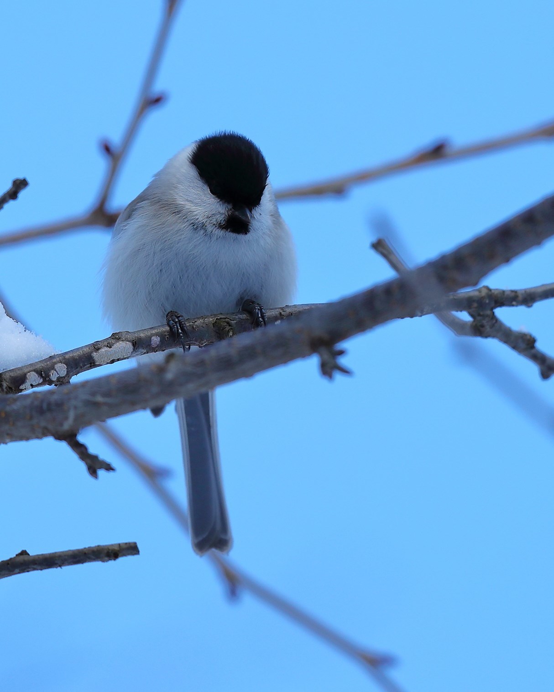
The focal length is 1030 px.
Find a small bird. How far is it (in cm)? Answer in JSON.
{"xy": [199, 274], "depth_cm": 26.7}
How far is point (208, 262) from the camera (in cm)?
26.6
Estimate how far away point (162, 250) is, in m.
0.267
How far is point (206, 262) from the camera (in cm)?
26.6
